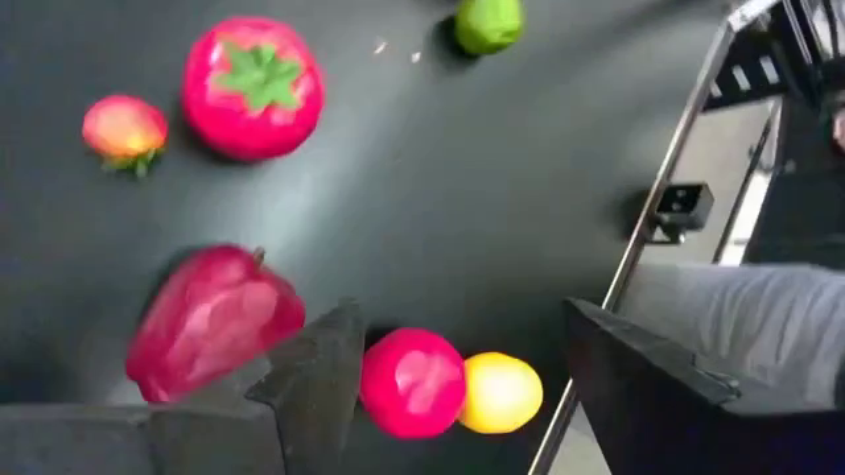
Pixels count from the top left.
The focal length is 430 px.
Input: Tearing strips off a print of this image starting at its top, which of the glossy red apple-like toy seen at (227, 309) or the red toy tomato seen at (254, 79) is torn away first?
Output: the red toy tomato
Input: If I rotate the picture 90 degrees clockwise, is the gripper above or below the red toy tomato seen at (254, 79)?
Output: below
